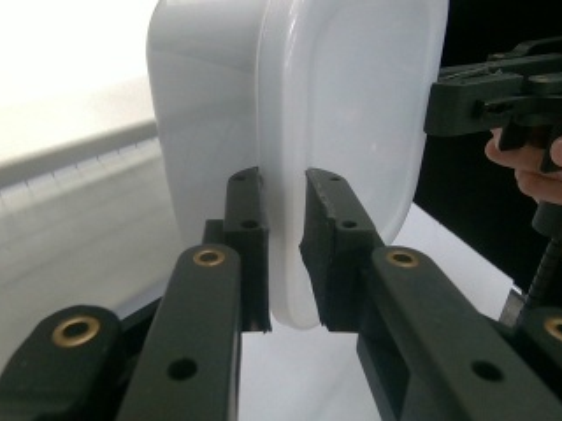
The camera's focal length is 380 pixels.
the camera and point (366, 309) less than 20 centimeters apart?
A. No B. Yes
Answer:
B.
What distance separates point (441, 85) from the camera?
A. 8 centimeters B. 18 centimeters C. 4 centimeters D. 38 centimeters
Answer:
B.
In terms of depth, which comes first from the camera: point (327, 220) or point (469, 271)?
A. point (327, 220) B. point (469, 271)
Answer:
A.
What's the camera's distance to point (331, 186)?
A. 10 centimeters B. 18 centimeters
Answer:
A.
What's the camera's distance to point (100, 90)?
A. 493 centimeters B. 105 centimeters C. 228 centimeters D. 49 centimeters
Answer:
D.
What's the z-distance of point (109, 23) from the camera?
A. 61 centimeters B. 36 centimeters
Answer:
A.
